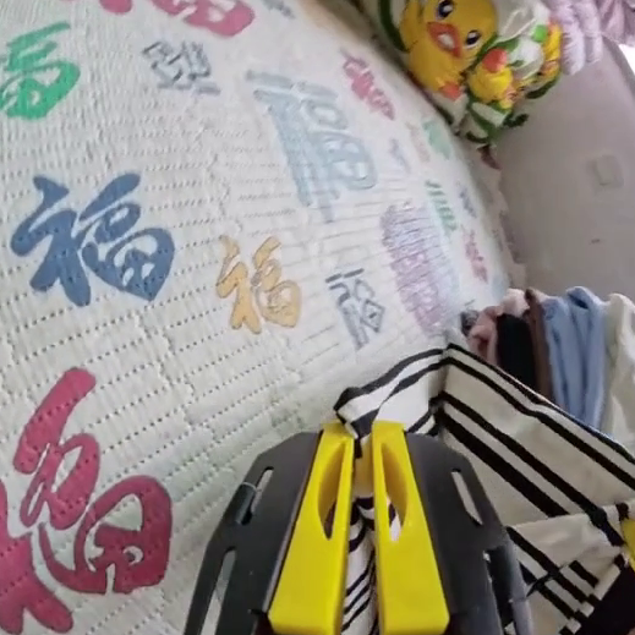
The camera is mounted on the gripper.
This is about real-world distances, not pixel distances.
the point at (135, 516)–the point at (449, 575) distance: 127 mm.
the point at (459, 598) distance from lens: 49 mm.
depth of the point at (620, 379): 279 mm.
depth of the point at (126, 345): 139 mm.
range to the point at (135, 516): 117 mm.
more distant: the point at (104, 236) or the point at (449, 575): The point at (104, 236).
